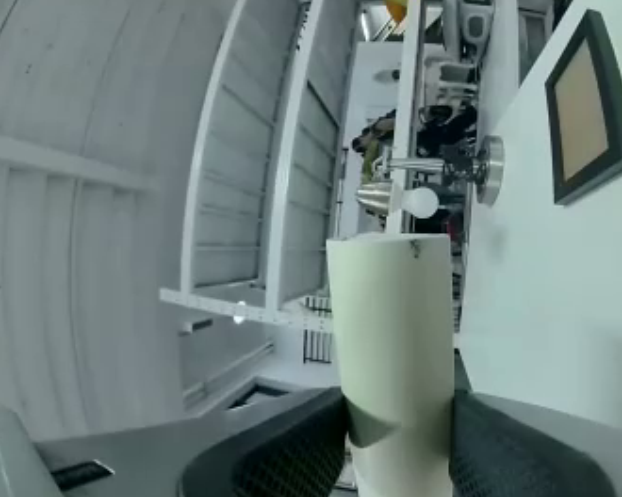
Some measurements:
1. What's the camera's distance to the cream block at [392, 309]?
(a) 4.0cm
(b) 8.1cm
b
2. What's the camera's distance to the point at [213, 381]?
(a) 520.4cm
(b) 786.3cm
a
3. What's the camera's distance to the point at [332, 413]?
(a) 19.2cm
(b) 9.5cm
(c) 2.3cm
(d) 4.7cm
b
4. What's the camera's distance to the point at [330, 192]?
(a) 150.7cm
(b) 32.6cm
(c) 324.2cm
(d) 70.1cm
a
